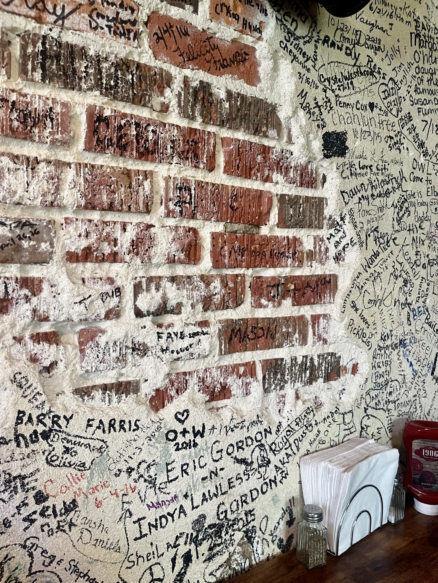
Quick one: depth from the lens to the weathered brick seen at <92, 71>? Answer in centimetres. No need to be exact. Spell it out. Seventy-three centimetres
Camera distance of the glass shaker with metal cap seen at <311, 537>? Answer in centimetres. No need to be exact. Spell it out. Eighty-seven centimetres
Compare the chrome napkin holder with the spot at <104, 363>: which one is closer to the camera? The spot at <104, 363>
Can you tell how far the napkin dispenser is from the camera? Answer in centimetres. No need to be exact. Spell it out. Ninety-two centimetres
